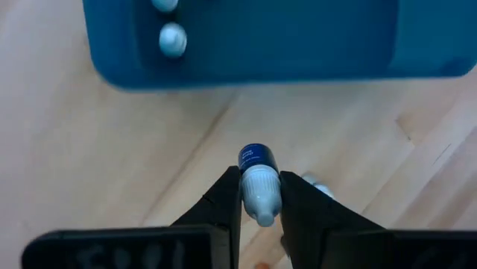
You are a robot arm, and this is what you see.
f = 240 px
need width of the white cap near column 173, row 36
0.7 inches
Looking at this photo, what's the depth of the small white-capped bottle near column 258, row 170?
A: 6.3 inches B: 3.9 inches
B
